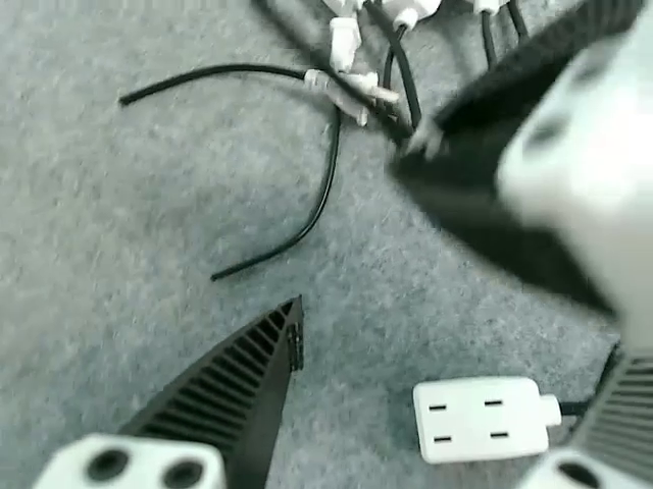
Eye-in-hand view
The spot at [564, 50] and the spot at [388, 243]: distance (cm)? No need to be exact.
Around 16 centimetres.
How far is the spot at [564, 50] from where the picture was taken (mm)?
Around 67 millimetres.
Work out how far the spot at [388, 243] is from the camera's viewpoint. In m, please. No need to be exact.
Around 0.23 metres.
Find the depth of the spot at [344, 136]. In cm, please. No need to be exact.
Around 24 centimetres.
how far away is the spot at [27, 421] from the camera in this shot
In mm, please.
Around 247 millimetres.
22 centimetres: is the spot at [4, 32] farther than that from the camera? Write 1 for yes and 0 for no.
1
